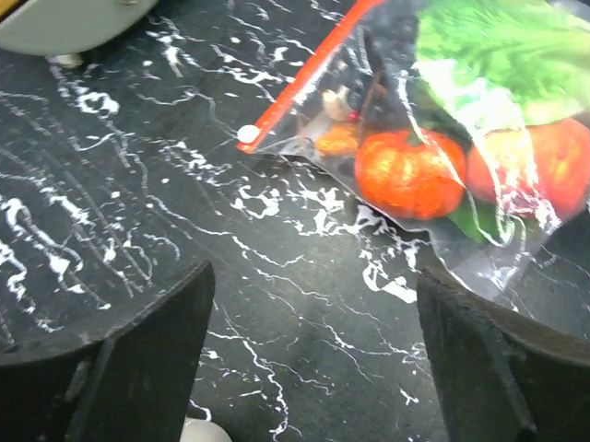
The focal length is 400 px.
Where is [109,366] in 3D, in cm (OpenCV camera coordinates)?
(-3.5, 2.8, 7.8)

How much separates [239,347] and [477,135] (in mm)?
244

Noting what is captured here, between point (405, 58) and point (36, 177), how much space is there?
1.152ft

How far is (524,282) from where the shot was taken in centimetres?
31.4

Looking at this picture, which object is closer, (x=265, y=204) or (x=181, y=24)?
(x=265, y=204)

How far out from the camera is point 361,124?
29.0 centimetres

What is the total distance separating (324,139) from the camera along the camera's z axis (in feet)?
1.02

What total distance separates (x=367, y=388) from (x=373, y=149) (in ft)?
0.62

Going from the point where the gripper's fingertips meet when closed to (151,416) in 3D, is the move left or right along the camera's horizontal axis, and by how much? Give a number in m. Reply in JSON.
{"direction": "left", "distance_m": 0.041}

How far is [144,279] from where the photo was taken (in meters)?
0.36

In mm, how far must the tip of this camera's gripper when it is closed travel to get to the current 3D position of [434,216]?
151

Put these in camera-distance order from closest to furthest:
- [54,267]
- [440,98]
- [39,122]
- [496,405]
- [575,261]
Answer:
1. [496,405]
2. [440,98]
3. [575,261]
4. [54,267]
5. [39,122]

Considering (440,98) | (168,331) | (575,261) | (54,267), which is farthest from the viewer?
(54,267)

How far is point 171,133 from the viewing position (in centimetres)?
38.3

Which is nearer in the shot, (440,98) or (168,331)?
(168,331)

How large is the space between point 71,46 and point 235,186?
0.625 feet

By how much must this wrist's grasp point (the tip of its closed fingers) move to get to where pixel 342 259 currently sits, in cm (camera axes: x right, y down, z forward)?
(3.4, 1.2, 18.9)

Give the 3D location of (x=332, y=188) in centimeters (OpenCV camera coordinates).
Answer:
(3.3, -2.9, 35.1)

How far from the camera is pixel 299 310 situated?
0.33 meters

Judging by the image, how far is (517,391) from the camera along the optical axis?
0.07 meters

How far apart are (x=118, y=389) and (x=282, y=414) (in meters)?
0.27

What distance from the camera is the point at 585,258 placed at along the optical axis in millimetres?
311

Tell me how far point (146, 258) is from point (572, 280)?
36.1cm

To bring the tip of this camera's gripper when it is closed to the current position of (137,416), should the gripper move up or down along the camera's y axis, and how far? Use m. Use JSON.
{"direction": "down", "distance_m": 0.023}

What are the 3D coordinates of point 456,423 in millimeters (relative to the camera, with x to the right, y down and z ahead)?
(42, 52, 99)

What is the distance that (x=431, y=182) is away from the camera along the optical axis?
0.26 m

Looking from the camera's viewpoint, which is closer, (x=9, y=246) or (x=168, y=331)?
(x=168, y=331)
